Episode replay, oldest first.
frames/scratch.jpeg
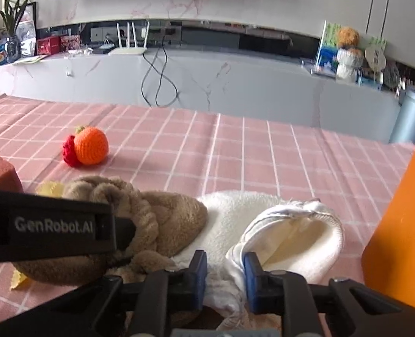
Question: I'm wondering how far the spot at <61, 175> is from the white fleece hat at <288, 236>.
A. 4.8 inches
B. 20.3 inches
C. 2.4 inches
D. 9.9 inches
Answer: D

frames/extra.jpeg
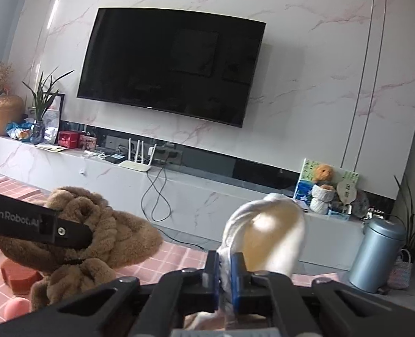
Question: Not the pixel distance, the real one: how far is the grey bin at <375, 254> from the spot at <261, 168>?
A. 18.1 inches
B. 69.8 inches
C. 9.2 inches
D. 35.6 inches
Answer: D

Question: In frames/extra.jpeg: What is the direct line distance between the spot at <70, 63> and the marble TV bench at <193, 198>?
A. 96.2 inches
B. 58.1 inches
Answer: B

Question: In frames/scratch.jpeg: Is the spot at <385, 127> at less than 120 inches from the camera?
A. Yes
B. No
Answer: A

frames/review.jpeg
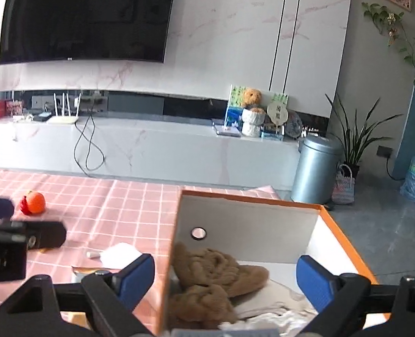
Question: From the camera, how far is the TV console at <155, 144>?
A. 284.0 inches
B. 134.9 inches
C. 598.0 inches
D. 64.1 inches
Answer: D

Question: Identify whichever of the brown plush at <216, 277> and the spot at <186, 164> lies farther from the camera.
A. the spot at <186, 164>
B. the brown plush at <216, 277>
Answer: A

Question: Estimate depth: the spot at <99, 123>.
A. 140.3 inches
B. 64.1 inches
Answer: B

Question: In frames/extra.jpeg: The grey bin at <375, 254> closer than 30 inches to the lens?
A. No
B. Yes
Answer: A

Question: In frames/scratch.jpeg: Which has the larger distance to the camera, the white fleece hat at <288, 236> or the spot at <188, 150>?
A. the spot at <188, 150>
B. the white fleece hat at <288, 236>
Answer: A

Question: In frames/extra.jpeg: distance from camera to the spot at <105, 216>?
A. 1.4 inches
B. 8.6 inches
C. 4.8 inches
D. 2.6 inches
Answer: B

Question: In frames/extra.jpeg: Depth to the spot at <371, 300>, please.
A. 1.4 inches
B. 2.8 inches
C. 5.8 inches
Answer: B

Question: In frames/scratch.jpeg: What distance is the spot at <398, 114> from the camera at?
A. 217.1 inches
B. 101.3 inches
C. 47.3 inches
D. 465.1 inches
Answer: C

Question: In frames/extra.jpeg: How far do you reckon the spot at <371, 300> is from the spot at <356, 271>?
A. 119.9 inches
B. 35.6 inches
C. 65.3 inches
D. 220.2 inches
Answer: C

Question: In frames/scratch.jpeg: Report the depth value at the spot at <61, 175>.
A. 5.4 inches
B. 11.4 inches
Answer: B

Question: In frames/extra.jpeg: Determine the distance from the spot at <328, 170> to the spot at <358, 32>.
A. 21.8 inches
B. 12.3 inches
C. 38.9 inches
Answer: C

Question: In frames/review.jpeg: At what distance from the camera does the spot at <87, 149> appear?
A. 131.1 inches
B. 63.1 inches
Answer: B

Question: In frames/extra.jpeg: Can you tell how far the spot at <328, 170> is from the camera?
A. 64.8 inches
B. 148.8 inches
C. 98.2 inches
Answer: A

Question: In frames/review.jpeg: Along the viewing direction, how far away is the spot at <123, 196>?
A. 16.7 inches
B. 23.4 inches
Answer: B

